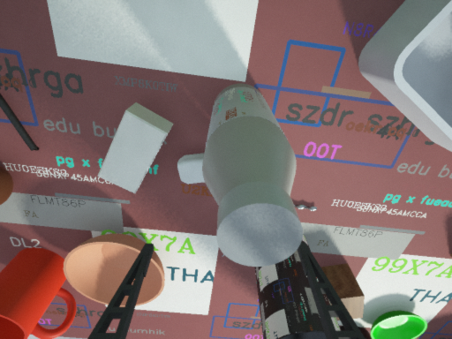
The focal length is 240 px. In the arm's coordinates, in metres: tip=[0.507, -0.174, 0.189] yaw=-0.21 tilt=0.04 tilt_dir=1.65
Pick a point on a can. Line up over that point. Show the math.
Can: at (289, 301)
Going straight down, the gripper lands at: (226, 171)
Offset right in the picture ≈ 0.053 m
Offset up in the picture ≈ -0.083 m
Picture right, in the arm's axes = (cos(yaw), sin(yaw)) = (cos(-0.21), sin(-0.21)) = (0.978, -0.208)
Picture up, in the arm's axes = (-sin(yaw), cos(yaw)) = (0.208, 0.978)
Move = offset right × picture right + offset up × picture up = 0.053 × (0.978, -0.208) + (-0.083) × (0.208, 0.978) = (0.035, -0.092) m
Goal = tip + move = (0.507, -0.174) + (0.035, -0.092) = (0.542, -0.266) m
Length of the move = √(0.035² + (-0.092)²) = 0.098 m
Lined up before the move (within 0.02 m)? 0.098 ≥ 0.02, so no
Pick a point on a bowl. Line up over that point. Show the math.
Bowl: at (111, 267)
Going straight down, the gripper lands at: (226, 171)
Offset right in the picture ≈ -0.149 m
Offset up in the picture ≈ -0.149 m
Picture right, in the arm's axes = (cos(yaw), sin(yaw)) = (cos(-0.21), sin(-0.21)) = (0.978, -0.208)
Picture up, in the arm's axes = (-sin(yaw), cos(yaw)) = (0.208, 0.978)
Move = offset right × picture right + offset up × picture up = -0.149 × (0.978, -0.208) + (-0.149) × (0.208, 0.978) = (-0.177, -0.115) m
Goal = tip + move = (0.507, -0.174) + (-0.177, -0.115) = (0.330, -0.289) m
Length of the move = √((-0.177)² + (-0.115)²) = 0.211 m
Lined up before the move (within 0.02 m)? 0.211 ≥ 0.02, so no
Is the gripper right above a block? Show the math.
Block: at (134, 147)
Going straight down, the gripper lands at: (226, 171)
Offset right in the picture ≈ -0.078 m
Offset up in the picture ≈ 0.030 m
Picture right, in the arm's axes = (cos(yaw), sin(yaw)) = (cos(-0.21), sin(-0.21)) = (0.978, -0.208)
Picture up, in the arm's axes = (-sin(yaw), cos(yaw)) = (0.208, 0.978)
Move = offset right × picture right + offset up × picture up = -0.078 × (0.978, -0.208) + 0.030 × (0.208, 0.978) = (-0.070, 0.046) m
Goal = tip + move = (0.507, -0.174) + (-0.070, 0.046) = (0.437, -0.128) m
Length of the move = √((-0.070)² + 0.046²) = 0.084 m
Lined up (within 0.02 m)? 0.084 ≥ 0.02, so no
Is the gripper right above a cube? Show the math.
Cube: at (346, 288)
Going straight down, the gripper lands at: (226, 171)
Offset right in the picture ≈ 0.143 m
Offset up in the picture ≈ -0.152 m
Picture right, in the arm's axes = (cos(yaw), sin(yaw)) = (cos(-0.21), sin(-0.21)) = (0.978, -0.208)
Picture up, in the arm's axes = (-sin(yaw), cos(yaw)) = (0.208, 0.978)
Move = offset right × picture right + offset up × picture up = 0.143 × (0.978, -0.208) + (-0.152) × (0.208, 0.978) = (0.108, -0.178) m
Goal = tip + move = (0.507, -0.174) + (0.108, -0.178) = (0.615, -0.352) m
Length of the move = √(0.108² + (-0.178)²) = 0.208 m
Lined up (within 0.02 m)? 0.208 ≥ 0.02, so no
